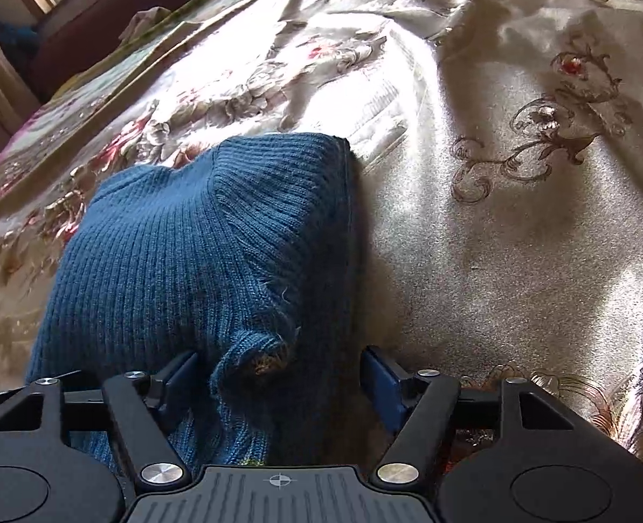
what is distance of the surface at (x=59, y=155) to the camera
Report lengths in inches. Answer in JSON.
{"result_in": 20.2}
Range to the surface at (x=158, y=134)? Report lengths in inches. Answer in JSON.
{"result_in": 14.9}
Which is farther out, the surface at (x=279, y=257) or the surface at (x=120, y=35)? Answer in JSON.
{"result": "surface at (x=120, y=35)"}
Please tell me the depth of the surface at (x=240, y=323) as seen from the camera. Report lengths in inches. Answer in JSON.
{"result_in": 5.6}
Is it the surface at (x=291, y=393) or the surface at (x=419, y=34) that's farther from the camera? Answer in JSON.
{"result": "surface at (x=419, y=34)"}
